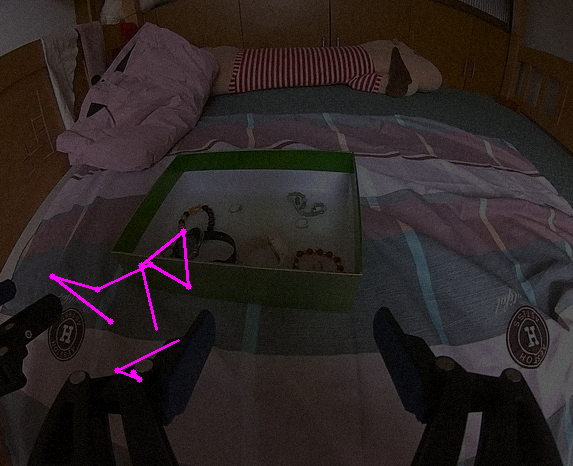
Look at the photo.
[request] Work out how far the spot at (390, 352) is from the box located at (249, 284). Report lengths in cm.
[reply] Somewhere around 17.3 cm.
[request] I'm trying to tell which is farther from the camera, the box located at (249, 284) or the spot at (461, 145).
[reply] The spot at (461, 145) is the more distant one.
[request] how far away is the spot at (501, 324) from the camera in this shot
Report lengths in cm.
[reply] I'd estimate 21.2 cm.
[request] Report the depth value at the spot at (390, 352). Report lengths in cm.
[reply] Around 8.8 cm.
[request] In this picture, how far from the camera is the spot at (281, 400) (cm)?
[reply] Approximately 20.1 cm.
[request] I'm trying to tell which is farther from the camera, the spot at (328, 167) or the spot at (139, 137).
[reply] The spot at (139, 137) is deeper.
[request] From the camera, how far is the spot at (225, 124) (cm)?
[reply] Roughly 61.3 cm from the viewpoint.
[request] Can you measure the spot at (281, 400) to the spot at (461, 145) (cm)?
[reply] Estimated: 65.3 cm.
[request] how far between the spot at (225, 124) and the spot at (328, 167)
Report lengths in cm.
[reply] I get 37.7 cm.
